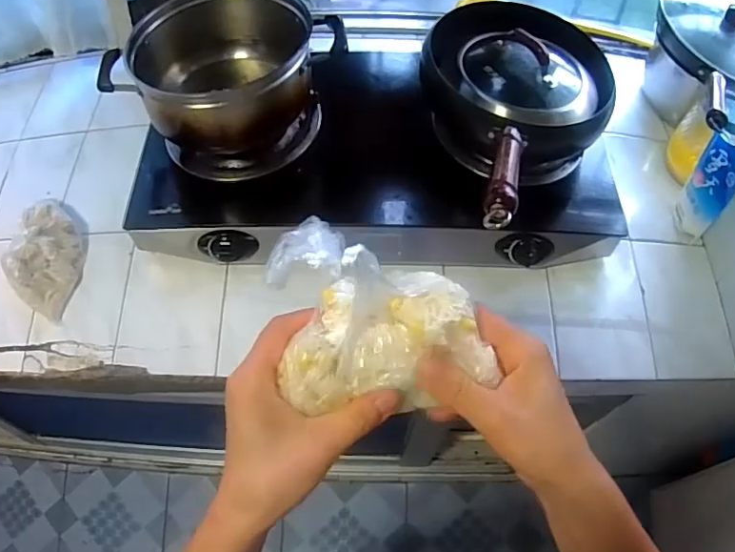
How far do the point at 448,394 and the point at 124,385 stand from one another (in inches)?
23.02

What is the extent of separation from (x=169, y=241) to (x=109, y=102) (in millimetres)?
381

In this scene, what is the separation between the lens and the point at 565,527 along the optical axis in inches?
13.04

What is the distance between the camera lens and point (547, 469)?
0.307m

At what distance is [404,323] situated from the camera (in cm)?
32.4

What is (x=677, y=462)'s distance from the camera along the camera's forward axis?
125.2 centimetres

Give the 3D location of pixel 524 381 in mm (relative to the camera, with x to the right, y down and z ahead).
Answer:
(90, 59, 323)

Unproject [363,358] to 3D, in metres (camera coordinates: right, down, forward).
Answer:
(-0.002, 0.045, 0.323)

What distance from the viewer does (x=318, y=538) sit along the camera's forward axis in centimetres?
132.3

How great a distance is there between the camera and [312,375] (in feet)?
1.046

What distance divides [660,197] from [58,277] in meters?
0.982

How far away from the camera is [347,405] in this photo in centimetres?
32.7

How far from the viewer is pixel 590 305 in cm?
80.5

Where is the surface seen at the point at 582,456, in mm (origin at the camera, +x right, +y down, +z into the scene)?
(125, 101, 312)

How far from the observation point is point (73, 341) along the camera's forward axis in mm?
769
